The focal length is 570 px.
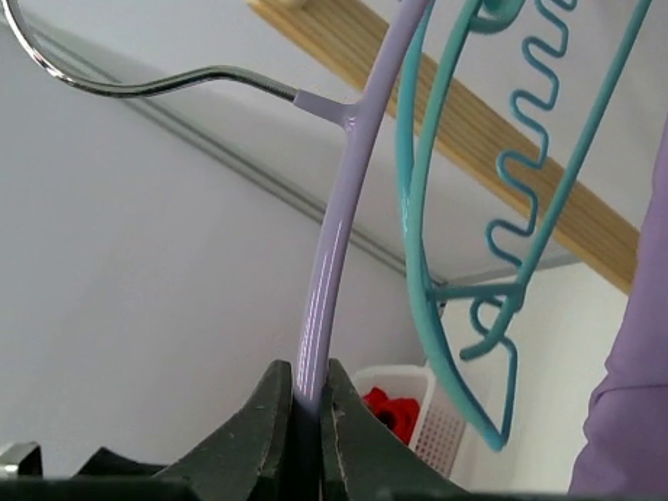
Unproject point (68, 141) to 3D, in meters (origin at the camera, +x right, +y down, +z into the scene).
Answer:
(-0.418, -0.172, 0.894)

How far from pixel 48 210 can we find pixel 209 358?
34.2 centimetres

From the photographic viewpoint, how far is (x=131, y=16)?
0.78 m

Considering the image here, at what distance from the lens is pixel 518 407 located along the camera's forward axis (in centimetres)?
78.4

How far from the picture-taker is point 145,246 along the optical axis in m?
0.92

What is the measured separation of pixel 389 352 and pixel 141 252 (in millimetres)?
500

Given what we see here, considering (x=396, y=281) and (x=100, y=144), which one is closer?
(x=100, y=144)

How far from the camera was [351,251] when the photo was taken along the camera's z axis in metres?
1.10

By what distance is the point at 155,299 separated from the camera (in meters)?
0.91

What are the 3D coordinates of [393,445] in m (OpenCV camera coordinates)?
(0.009, 0.030, 0.087)

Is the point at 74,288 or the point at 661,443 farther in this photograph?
the point at 74,288

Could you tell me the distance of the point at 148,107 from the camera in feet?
3.10

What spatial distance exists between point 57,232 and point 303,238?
0.41m

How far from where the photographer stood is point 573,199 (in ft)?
1.48

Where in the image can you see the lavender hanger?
(339, 229)

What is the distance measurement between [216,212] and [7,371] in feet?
1.33

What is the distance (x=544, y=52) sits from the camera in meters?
0.59

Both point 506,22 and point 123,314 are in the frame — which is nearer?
point 506,22
